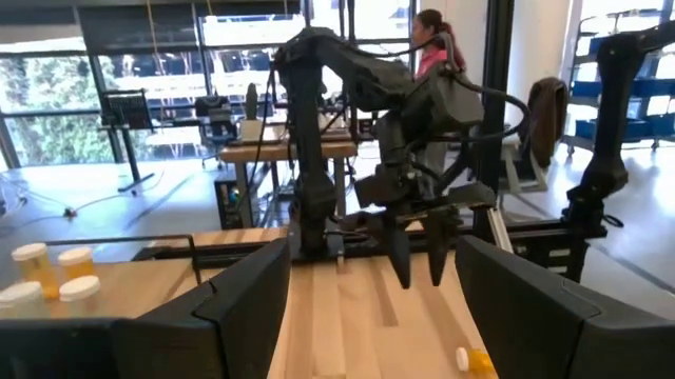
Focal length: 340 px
> How far would my fingertips travel in a straight line to get to the white cap at pixel (82, 285)? Roughly is fine.
That's about 29cm.
> Under 50cm from my fingertips to the bottle at pixel (29, 256)? (Y/N)
Y.
